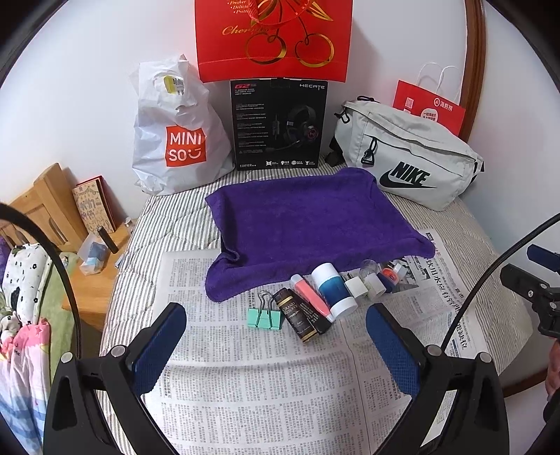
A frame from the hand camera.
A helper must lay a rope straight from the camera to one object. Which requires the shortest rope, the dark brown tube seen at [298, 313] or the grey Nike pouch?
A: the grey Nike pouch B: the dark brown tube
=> B
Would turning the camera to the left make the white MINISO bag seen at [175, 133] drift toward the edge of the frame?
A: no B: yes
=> A
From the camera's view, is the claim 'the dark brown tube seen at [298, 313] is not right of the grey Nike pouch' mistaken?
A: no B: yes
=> A
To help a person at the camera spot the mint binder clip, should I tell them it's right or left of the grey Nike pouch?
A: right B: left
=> B
